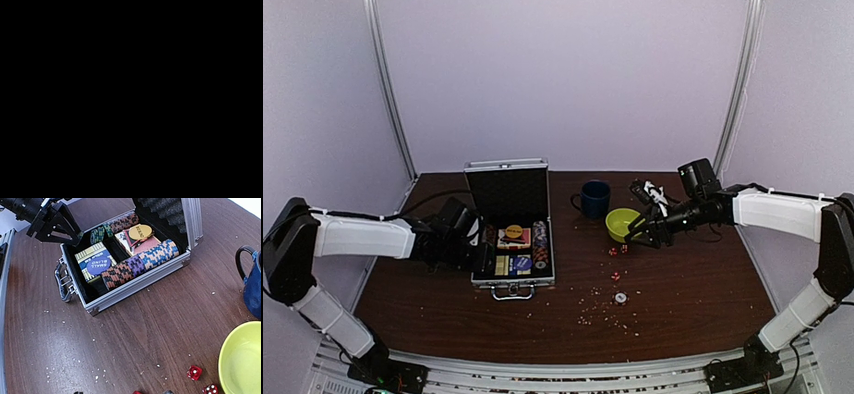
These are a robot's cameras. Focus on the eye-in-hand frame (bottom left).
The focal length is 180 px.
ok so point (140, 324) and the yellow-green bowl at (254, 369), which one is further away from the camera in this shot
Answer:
That would be point (140, 324).
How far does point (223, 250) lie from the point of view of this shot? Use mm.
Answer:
Its depth is about 332 mm.
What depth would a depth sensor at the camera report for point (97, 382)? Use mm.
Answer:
About 237 mm.
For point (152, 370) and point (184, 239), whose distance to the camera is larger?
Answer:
Point (184, 239) is further.
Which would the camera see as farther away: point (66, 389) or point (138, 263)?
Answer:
I'd go with point (138, 263).
